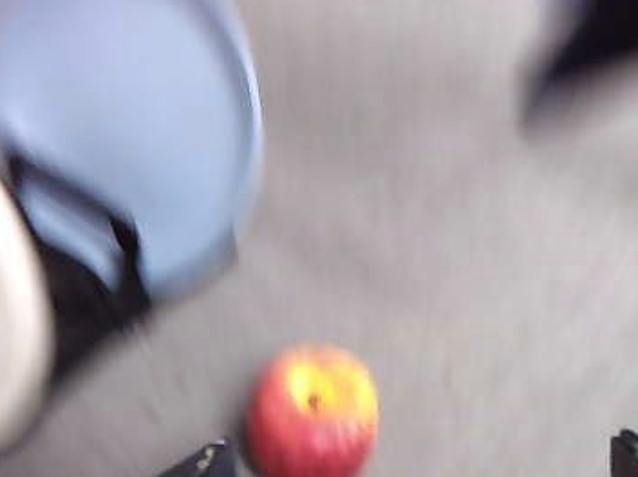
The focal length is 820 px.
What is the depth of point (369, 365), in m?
0.53
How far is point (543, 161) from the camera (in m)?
0.67
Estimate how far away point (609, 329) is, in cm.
58.1
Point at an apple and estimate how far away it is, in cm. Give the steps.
Location: (315, 418)
Endpoints: (244, 420), (378, 420)
Size in pixels = 378 - 244 = 134 px
Physical size ~ 7.1 cm
Distance = focal length * physical size / size in pixels = 820 * 7.1 / 134 = 43.4 cm
